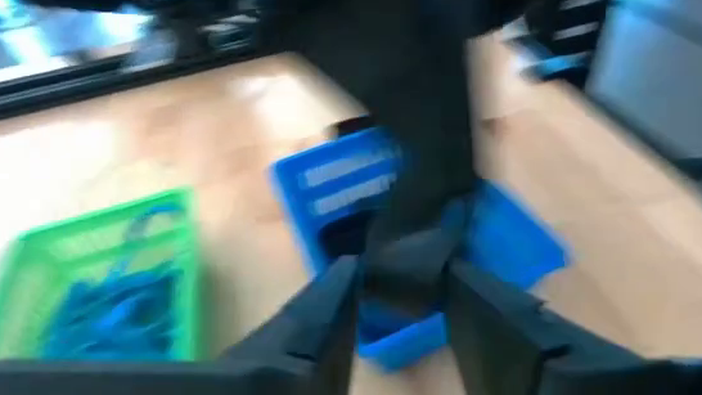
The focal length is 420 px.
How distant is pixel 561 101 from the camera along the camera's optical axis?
1.272 ft

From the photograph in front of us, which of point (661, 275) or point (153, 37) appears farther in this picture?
point (153, 37)

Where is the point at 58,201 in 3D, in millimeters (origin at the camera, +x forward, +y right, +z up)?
(380, -263, -4)

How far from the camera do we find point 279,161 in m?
0.282

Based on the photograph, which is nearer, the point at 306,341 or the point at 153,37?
the point at 306,341

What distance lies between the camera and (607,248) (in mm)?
260

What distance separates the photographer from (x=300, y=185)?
288mm

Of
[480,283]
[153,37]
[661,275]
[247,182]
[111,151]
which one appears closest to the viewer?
[480,283]

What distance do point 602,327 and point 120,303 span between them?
0.275 m

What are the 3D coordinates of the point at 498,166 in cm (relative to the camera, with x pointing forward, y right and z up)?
(33.4, 11.9, 2.5)

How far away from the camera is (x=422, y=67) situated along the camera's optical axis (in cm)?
10.8

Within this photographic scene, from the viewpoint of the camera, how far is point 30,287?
0.253 m

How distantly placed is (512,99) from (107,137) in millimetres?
422

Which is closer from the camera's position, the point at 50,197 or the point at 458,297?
the point at 458,297

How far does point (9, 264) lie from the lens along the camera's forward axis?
0.823ft

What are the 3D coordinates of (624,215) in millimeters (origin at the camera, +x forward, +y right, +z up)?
(278, 187, -12)

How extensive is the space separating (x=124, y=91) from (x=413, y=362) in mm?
492

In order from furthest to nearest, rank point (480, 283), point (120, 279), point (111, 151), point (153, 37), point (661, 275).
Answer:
point (153, 37)
point (111, 151)
point (120, 279)
point (661, 275)
point (480, 283)

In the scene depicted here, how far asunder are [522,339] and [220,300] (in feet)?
0.804

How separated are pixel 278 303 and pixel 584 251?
0.200 metres

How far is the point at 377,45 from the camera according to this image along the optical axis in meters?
0.109

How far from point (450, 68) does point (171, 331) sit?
202 mm

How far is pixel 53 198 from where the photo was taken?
38.4cm
